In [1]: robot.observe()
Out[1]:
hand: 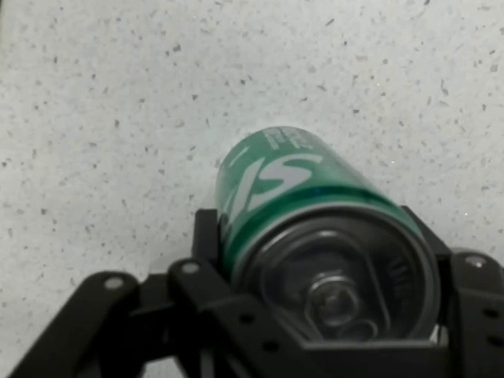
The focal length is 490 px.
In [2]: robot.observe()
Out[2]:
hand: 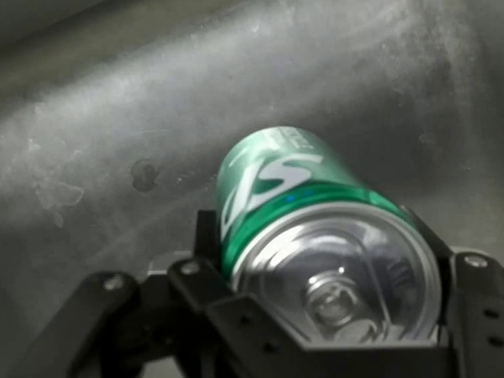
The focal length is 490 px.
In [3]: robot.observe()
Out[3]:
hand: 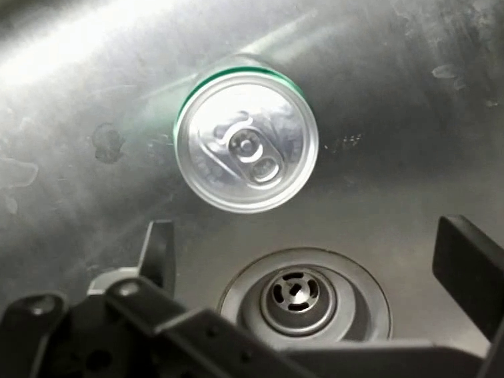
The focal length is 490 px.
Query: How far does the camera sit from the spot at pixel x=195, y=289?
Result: approx. 31.9 cm
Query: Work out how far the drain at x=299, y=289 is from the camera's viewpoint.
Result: approx. 33.0 cm
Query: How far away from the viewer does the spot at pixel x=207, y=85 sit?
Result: approx. 26.5 cm
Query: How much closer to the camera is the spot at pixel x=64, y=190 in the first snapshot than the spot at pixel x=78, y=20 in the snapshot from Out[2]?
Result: 8.6 cm
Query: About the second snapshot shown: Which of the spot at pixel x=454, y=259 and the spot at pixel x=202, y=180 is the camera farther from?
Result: the spot at pixel x=202, y=180
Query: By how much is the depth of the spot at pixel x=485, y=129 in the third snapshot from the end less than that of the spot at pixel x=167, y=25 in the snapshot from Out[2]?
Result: 8.6 cm
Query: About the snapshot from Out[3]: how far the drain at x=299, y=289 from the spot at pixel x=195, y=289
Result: approx. 6.9 cm
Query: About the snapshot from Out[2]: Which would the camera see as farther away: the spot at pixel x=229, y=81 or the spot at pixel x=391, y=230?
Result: the spot at pixel x=229, y=81
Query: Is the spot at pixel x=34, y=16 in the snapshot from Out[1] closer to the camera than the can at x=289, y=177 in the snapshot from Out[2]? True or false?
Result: false
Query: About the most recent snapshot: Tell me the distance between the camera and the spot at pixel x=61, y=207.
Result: approx. 29.5 cm
